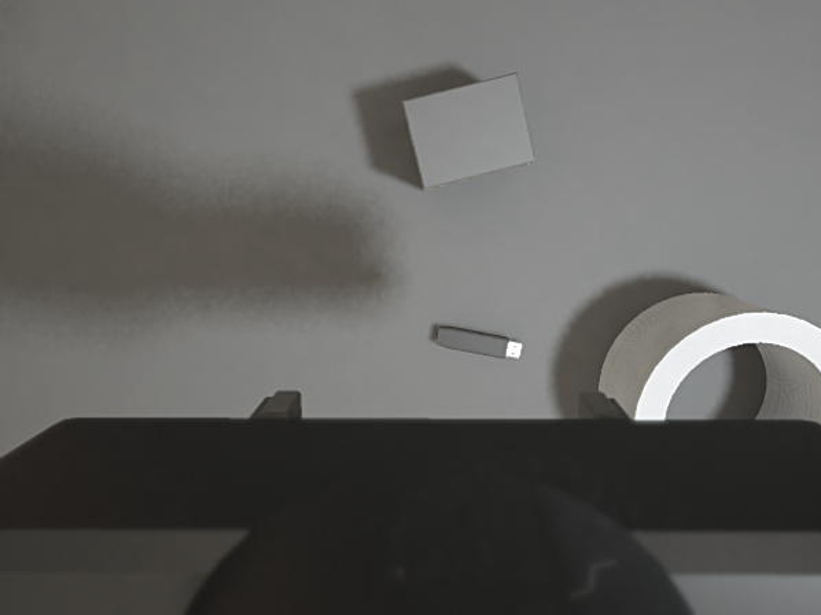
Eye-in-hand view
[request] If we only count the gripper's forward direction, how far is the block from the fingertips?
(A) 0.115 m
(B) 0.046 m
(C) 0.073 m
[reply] (C) 0.073 m
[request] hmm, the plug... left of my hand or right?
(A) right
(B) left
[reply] (A) right
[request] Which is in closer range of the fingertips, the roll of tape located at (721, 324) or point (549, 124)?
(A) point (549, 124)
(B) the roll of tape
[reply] (B) the roll of tape
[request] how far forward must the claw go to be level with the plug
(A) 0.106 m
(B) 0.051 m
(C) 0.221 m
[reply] (A) 0.106 m
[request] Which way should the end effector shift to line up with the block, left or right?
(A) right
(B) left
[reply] (A) right
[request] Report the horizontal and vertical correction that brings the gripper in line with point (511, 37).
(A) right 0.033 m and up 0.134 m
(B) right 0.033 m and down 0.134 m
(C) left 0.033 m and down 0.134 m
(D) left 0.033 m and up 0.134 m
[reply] (A) right 0.033 m and up 0.134 m
